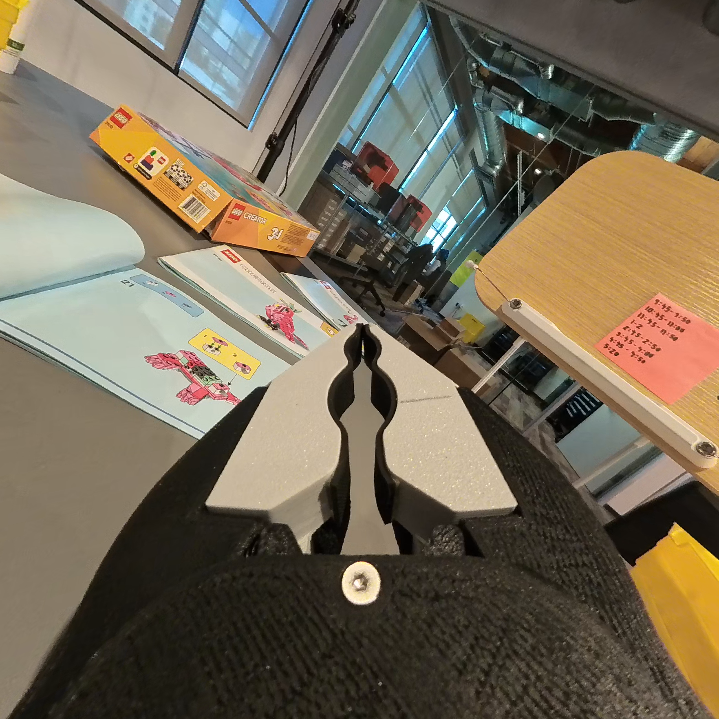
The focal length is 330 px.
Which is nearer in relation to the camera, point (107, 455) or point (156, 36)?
point (107, 455)

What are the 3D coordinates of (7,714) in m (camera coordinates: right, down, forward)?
(-0.090, 0.091, 0.087)

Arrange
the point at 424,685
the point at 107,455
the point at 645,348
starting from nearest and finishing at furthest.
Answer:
1. the point at 424,685
2. the point at 107,455
3. the point at 645,348

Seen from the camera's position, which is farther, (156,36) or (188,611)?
(156,36)

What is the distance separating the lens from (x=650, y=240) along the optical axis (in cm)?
32.6

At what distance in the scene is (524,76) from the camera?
3.040 m

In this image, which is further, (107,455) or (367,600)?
(107,455)

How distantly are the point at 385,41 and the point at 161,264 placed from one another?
12.507 ft

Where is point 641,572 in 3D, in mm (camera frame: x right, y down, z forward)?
(255, 191, 294)

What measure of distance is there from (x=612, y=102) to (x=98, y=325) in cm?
402.6

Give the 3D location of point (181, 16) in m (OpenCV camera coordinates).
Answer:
(-1.237, -2.393, 2.282)

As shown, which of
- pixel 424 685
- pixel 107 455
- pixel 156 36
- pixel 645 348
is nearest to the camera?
pixel 424 685

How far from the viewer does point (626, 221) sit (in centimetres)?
33.9

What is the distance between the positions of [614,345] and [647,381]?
0.138 feet

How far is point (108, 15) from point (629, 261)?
10.657 feet

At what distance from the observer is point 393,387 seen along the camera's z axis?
9.7cm

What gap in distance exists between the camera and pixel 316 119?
2982 millimetres

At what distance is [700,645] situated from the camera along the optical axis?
210 mm

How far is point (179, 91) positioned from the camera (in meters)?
2.494

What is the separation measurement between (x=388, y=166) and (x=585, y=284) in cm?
421.8

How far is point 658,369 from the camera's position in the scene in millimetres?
296

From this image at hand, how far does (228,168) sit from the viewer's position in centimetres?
50.8
